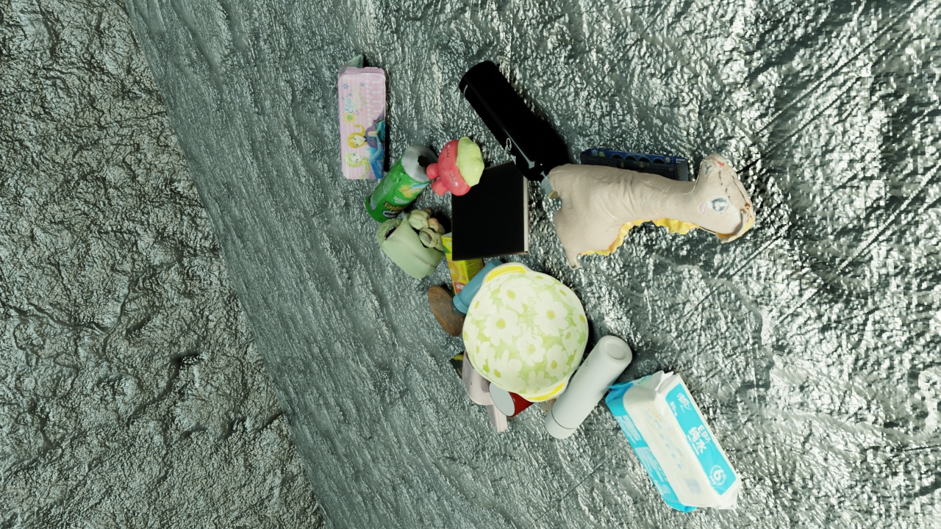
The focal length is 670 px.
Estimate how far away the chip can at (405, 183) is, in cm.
125.0
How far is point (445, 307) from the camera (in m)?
1.322
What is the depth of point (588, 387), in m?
1.006
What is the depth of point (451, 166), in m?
1.076
